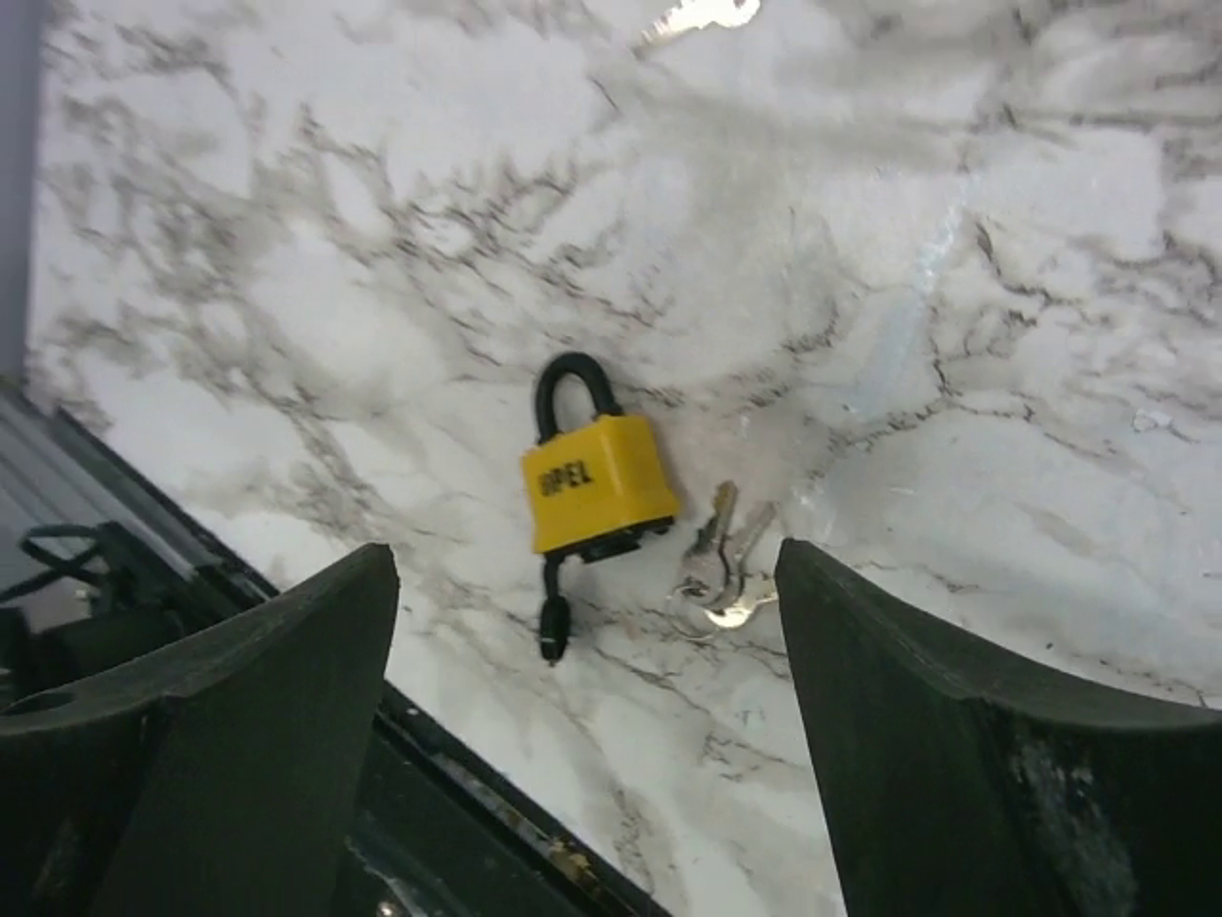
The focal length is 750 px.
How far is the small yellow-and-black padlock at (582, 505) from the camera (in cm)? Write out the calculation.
Actual size ≈ 4.9 cm
Edge pixels: (529, 511), (678, 496)
Size in pixels = √((678 - 529)² + (511 - 496)²) = 150 px
Distance from the camera = focal length × actual size / size in pixels = 750 × 4.9 / 150 = 24.5 cm
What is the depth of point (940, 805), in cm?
7.5
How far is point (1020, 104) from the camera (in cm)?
18.1
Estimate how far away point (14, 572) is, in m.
0.546
